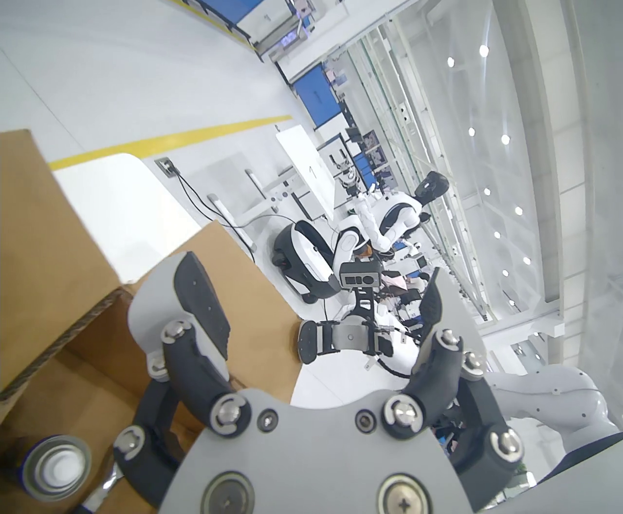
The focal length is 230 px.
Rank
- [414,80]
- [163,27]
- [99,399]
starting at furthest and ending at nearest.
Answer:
1. [414,80]
2. [163,27]
3. [99,399]

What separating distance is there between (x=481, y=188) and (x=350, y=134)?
4.81 meters

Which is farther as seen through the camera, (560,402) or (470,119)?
(470,119)

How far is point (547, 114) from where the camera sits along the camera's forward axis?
4542mm

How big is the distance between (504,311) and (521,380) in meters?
8.40

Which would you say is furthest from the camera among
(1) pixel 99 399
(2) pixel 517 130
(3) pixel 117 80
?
(2) pixel 517 130

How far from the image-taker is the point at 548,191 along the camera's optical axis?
5442 millimetres

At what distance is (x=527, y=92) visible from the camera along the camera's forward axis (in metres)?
4.76

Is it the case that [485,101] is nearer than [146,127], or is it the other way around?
[146,127]

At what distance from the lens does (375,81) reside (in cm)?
637.1

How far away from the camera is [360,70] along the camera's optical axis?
6.27 meters

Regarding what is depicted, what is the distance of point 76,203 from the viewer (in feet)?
1.02

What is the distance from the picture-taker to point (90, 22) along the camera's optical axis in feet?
4.05

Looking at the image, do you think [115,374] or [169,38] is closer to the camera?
[115,374]

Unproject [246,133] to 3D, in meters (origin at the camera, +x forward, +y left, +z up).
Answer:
(2.581, 0.804, 1.395)

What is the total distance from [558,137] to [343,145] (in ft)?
18.56

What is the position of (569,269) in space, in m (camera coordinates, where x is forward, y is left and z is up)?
(5.415, -6.360, -0.315)

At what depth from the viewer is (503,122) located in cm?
546.0

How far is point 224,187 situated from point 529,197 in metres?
7.32

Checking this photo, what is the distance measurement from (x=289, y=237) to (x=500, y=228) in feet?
24.82

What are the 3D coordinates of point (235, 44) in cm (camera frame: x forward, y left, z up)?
(356.5, 134.4, 344.9)

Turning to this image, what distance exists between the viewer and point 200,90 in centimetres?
209.8

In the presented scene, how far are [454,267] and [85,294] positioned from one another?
24.934 feet
